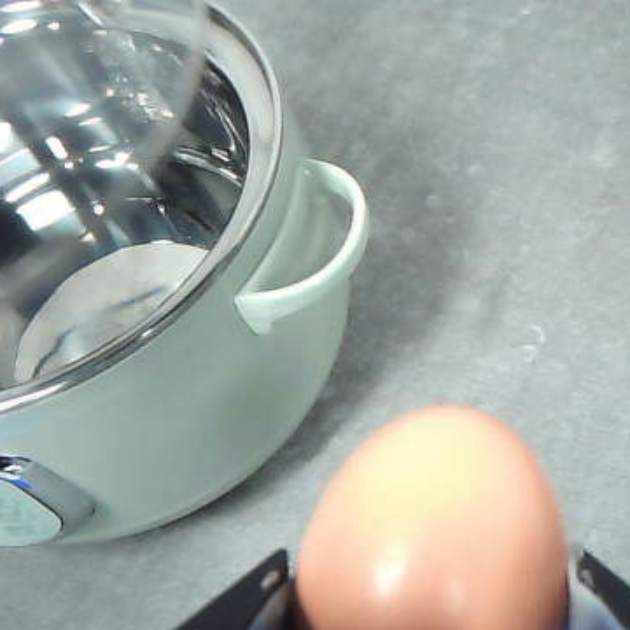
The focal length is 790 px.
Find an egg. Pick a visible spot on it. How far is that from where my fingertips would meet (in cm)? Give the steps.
Where the fingertips would meet: at (427, 569), depth ≈ 13.4 cm
Egg: at (433, 567), depth ≈ 10.5 cm
Ahead = object depth - fingertip depth = 10.5 - 13.4 = -2.9 cm
Right of the fingertips ≈ 0.1 cm
Down from the fingertips ≈ -0.6 cm
Distance = √(ahead² + right² + down²) = √((-2.9)² + 0.1² + (-0.6)²) = 3.0 cm
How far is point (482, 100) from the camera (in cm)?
49.4
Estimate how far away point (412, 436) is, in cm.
12.3
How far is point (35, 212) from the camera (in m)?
0.408
